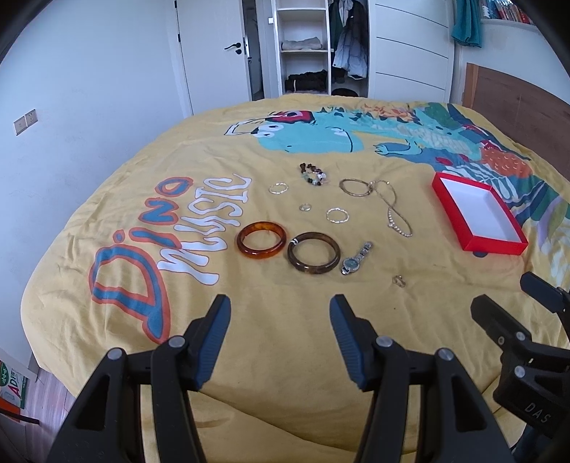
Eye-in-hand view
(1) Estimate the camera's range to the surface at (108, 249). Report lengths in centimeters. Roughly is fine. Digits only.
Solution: 33
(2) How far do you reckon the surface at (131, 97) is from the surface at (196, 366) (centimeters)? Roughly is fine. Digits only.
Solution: 204
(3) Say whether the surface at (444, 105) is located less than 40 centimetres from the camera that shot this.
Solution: Nope
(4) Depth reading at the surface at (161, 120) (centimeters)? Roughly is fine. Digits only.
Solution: 171
